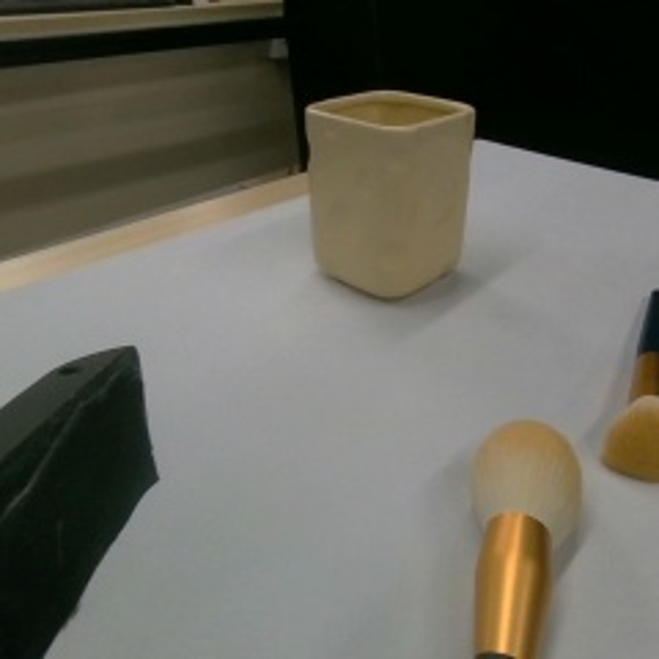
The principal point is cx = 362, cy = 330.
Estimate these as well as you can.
Estimate the camera-relative 3D coordinates of the cup. Units: cm. Axes: x right, y down, z forward.
[1.3, -10.2, 31.6]
Suppose the camera sits at the origin with axes x right, y down, z forward. Where, in cm, is the gold ferrule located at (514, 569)?
[4.7, 7.4, 18.5]
